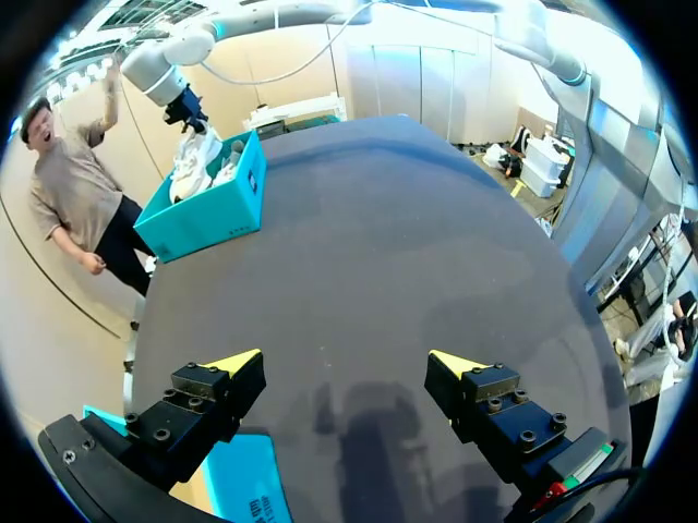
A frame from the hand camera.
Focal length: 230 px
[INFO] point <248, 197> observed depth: 44.4 cm
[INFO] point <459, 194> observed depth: 49.5 cm
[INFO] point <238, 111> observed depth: 182.0 cm
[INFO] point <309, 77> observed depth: 163.2 cm
